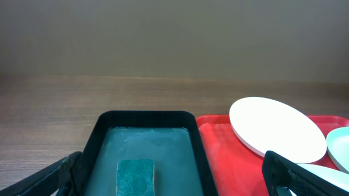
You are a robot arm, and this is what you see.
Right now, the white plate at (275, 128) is 37.2 cm from the gripper tips.
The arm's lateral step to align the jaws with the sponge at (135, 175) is 5.4 cm to the left.
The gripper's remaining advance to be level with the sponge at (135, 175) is 10.1 cm.
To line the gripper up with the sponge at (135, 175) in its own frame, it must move 13.1 cm down.
